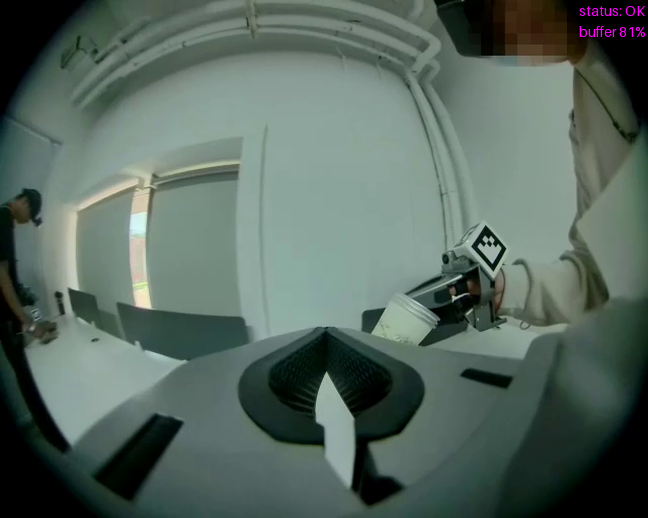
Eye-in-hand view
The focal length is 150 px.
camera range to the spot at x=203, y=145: 520mm
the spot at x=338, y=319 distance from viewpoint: 651mm
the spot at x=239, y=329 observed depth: 489mm
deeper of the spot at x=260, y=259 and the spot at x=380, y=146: the spot at x=380, y=146
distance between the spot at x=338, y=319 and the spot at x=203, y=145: 1051mm
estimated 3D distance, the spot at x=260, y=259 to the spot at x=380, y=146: 828mm
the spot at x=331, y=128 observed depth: 641mm
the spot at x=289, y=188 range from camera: 610mm
